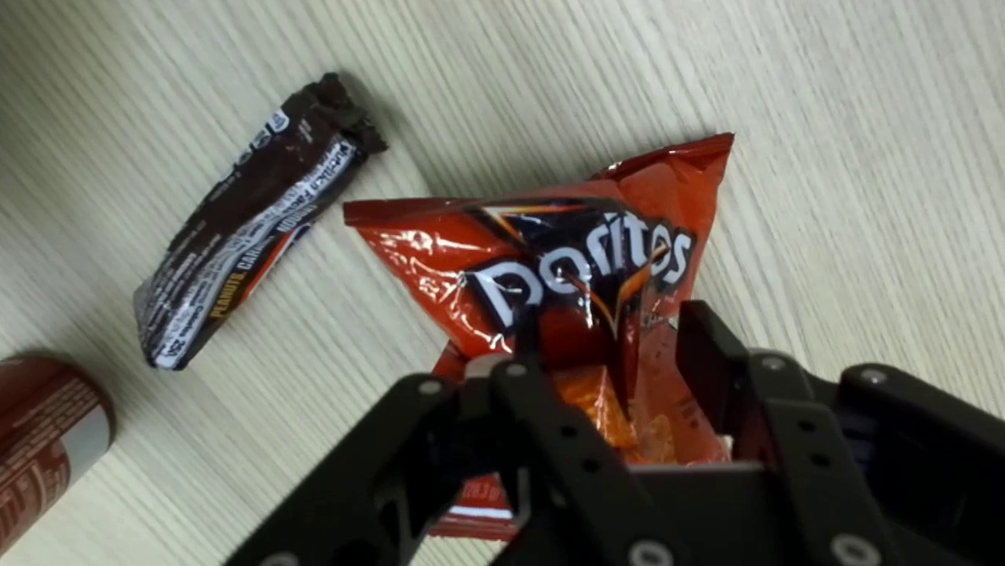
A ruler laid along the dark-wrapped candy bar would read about 11.6 cm.
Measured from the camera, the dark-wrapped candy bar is 19.7 cm away.
